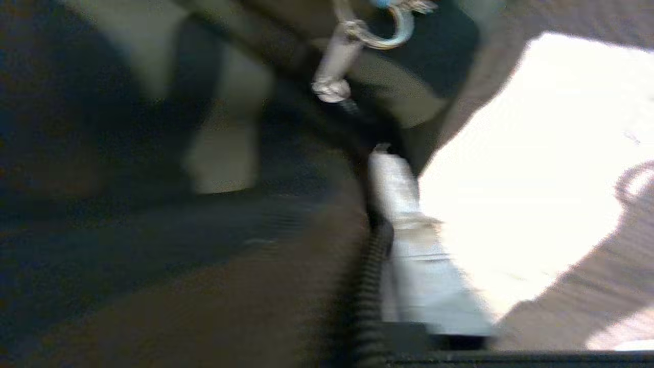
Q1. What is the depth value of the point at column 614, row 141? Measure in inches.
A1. ~10.8 in

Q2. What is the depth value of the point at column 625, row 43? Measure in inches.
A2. ~9.0 in

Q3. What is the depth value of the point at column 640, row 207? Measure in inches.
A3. ~12.0 in

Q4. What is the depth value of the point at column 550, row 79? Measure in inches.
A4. ~10.5 in

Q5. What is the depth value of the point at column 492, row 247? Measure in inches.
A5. ~17.2 in

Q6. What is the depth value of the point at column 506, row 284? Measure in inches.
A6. ~18.9 in

